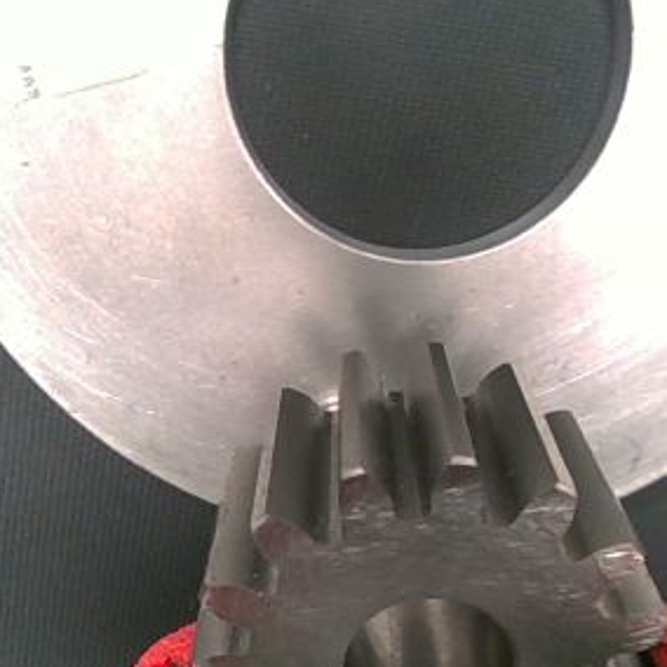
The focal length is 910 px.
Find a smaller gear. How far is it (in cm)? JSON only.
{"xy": [426, 494], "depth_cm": 7.4}
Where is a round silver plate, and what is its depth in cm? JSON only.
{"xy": [102, 207], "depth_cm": 11.6}
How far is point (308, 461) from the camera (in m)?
0.08
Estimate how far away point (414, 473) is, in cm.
7.9
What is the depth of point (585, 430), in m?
0.13
